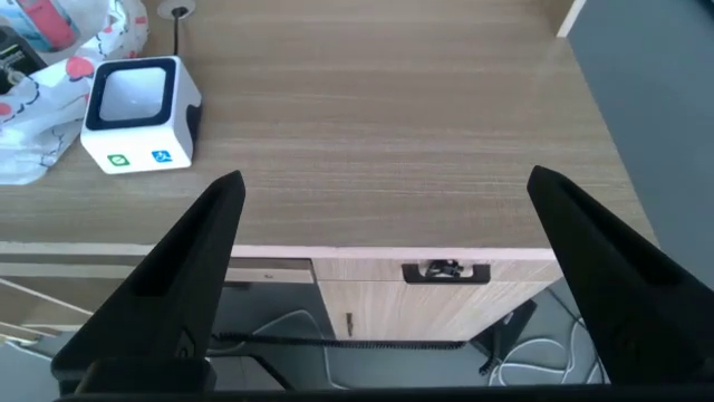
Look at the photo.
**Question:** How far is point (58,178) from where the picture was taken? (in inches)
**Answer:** It's roughly 15.8 inches from the lens.

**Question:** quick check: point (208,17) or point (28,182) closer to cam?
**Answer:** Point (28,182) is in front.

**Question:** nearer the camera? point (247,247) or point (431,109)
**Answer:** Point (247,247) is the nearer one.

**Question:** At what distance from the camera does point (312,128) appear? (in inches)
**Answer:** Approximately 17.8 inches.

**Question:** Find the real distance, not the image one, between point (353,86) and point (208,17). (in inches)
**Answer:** My estimate is 10.8 inches.

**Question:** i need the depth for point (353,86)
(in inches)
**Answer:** Depth: 19.4 inches.

